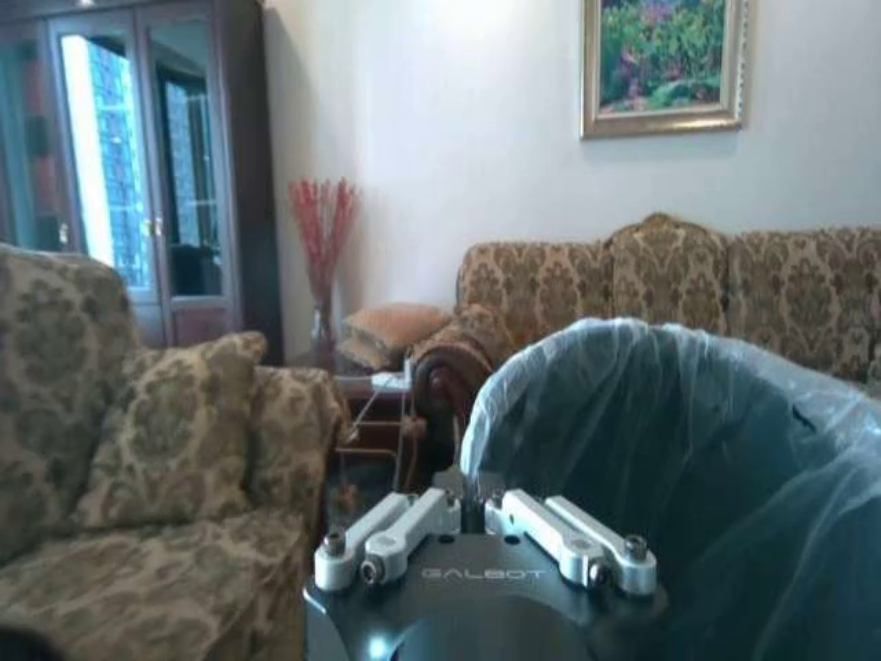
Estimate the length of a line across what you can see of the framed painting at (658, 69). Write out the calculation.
Physical size ≈ 79.3 cm
Edge pixels: (582, 69), (744, 69)
Size in pixels = 744 - 582 = 162 px
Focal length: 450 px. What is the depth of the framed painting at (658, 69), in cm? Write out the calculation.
Distance = focal length * physical size / size in pixels = 450 * 79.3 / 162 = 220.3 cm
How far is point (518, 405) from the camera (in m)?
0.242
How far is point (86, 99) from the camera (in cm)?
248.1
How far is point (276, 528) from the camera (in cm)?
107.0
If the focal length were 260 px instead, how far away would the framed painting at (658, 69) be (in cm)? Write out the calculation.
Distance = focal length * physical size / size in pixels = 260 * 79.3 / 162 = 127.3 cm
